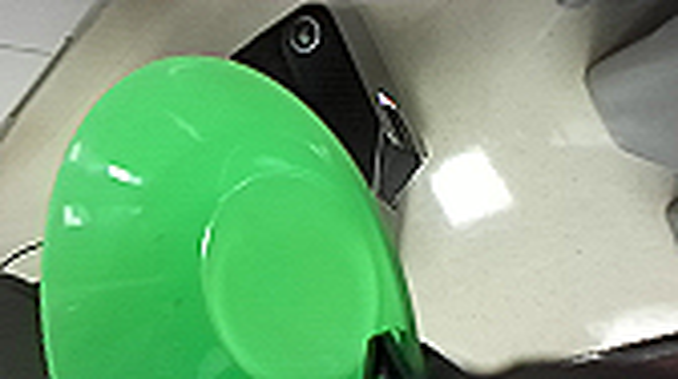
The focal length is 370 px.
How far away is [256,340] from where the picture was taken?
18.5 cm

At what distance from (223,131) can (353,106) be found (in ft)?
1.359

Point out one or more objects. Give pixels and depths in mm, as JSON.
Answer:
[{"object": "light green bowl", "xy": [232, 251], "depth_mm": 190}]

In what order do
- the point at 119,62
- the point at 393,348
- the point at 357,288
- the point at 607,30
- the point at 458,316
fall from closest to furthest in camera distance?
the point at 393,348
the point at 357,288
the point at 607,30
the point at 458,316
the point at 119,62

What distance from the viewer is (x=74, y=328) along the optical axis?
0.179 metres

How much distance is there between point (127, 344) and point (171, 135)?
0.107m

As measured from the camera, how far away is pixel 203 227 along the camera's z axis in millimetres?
196

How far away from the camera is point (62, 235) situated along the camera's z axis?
0.604 ft

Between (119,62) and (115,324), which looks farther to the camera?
(119,62)

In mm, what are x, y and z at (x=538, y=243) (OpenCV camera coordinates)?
(439, 120, 798)

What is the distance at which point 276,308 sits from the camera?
18.2 centimetres

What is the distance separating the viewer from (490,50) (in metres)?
0.768

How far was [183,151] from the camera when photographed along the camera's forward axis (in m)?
0.184

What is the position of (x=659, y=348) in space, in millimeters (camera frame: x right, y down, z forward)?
(671, 334, 759)

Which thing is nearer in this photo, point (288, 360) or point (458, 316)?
point (288, 360)

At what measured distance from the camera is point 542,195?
30.76 inches

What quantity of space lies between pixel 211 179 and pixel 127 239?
0.175ft

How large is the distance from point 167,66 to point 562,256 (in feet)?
2.818
